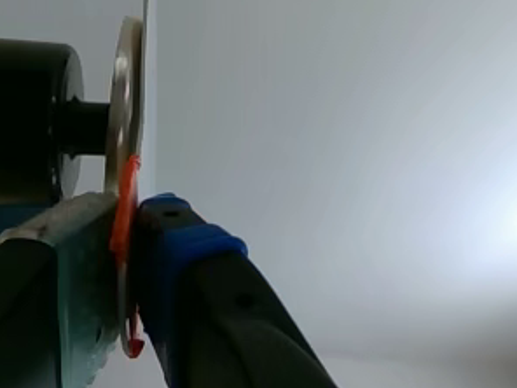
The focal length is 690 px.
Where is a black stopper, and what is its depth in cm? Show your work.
Position in the image: (13, 128)
Edges: (18, 41), (18, 203)
Span in pixels = 203 - 41 = 162 px
Real span ≈ 3.4 cm
Depth = focal length × real span / span in pixels = 690 × 3.4 / 162 = 14.5 cm
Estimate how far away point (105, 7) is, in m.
1.264
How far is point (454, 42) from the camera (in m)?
1.333
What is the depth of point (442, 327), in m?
2.565
